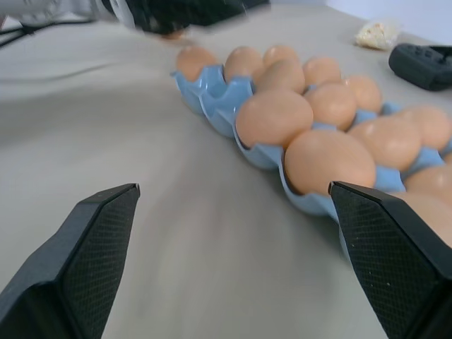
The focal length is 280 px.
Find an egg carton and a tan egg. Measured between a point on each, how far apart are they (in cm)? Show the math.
Egg carton: at (217, 100), depth: about 23.0 cm
Tan egg: at (320, 157), depth: about 14.9 cm
Offset across the image: about 7.6 cm
Depth offset = 23.0 - 14.9 = 8.1 cm
Total distance = sqrt(offset across the image^2 + depth offset^2) = sqrt(7.6^2 + 8.1^2) = 11.1 cm
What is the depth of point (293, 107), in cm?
17.3
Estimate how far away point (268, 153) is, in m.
0.170
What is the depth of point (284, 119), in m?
0.169
